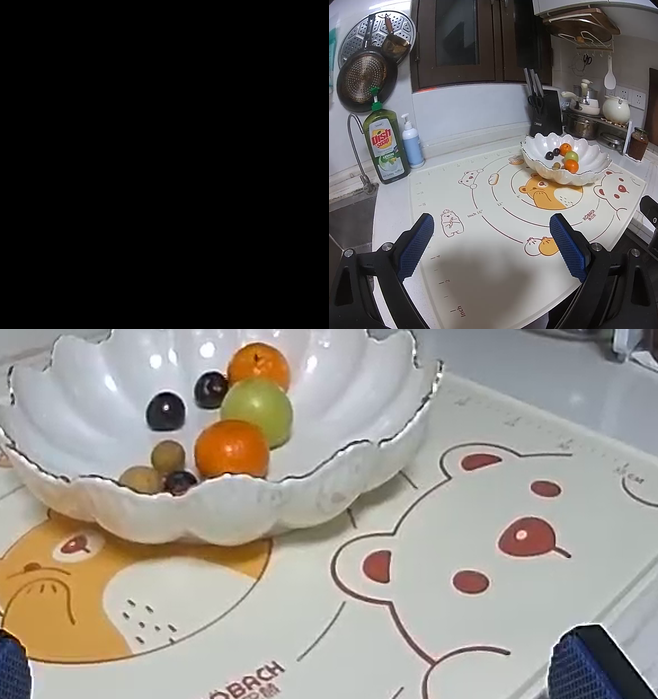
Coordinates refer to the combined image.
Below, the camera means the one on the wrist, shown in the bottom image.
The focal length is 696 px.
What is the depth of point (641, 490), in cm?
42.2
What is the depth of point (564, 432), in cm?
50.2
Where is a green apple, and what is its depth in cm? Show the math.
Pixel: (257, 409)
Opposite edges: (229, 388), (292, 427)
Apparent size = √((292 − 229)² + (427 − 388)²) = 74 px
True size ≈ 4.9 cm
Depth = focal length × true size / apparent size = 696 × 4.9 / 74 = 46.1 cm
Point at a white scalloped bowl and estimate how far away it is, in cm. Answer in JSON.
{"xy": [370, 383], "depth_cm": 50.1}
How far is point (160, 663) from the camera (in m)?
0.310
